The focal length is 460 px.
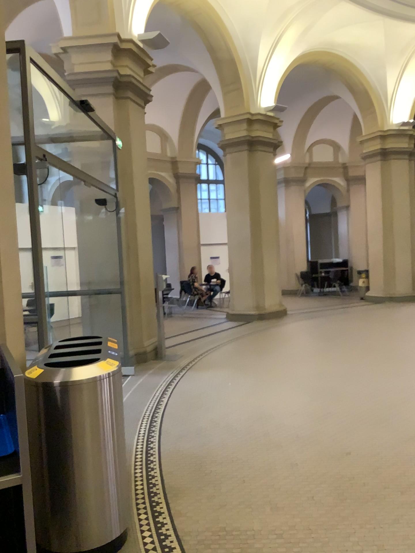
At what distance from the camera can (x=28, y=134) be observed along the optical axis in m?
3.06

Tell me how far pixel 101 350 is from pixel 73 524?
1.08 meters

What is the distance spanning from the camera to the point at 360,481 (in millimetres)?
3076

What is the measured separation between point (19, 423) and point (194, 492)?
68.2 inches

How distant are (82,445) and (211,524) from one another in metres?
0.93

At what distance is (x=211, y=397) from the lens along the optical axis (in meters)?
4.95

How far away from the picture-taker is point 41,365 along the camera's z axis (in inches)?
104

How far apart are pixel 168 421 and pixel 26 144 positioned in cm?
271

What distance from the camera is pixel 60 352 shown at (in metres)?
2.91

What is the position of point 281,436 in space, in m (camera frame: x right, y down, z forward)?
(0.61, 1.35, 3.88)

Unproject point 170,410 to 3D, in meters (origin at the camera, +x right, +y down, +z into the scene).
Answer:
(-0.38, 1.36, 4.63)

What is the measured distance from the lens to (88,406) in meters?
2.37

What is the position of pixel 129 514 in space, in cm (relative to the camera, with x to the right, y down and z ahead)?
(-43, 131, 254)

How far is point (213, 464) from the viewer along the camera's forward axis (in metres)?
3.42

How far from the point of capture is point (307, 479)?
10.3ft

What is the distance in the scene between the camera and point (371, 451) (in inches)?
138
